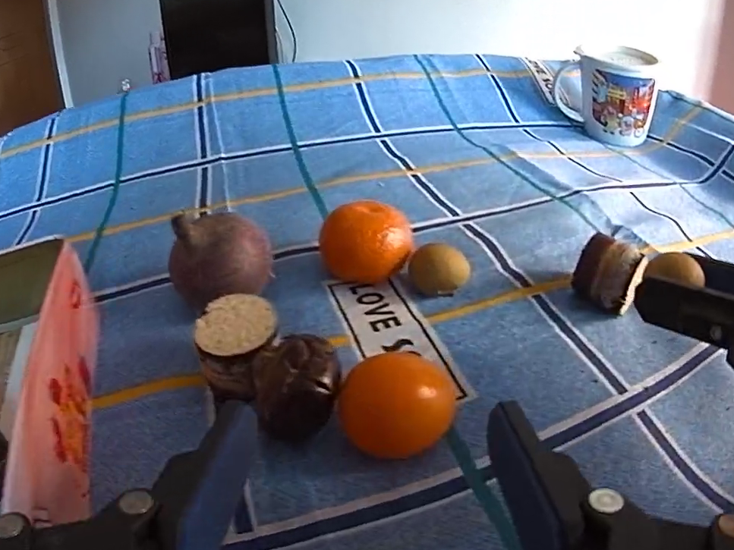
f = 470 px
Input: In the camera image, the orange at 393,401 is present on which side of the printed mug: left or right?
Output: Left
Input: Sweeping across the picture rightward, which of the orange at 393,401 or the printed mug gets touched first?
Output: The orange
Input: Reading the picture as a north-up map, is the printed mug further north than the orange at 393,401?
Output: Yes
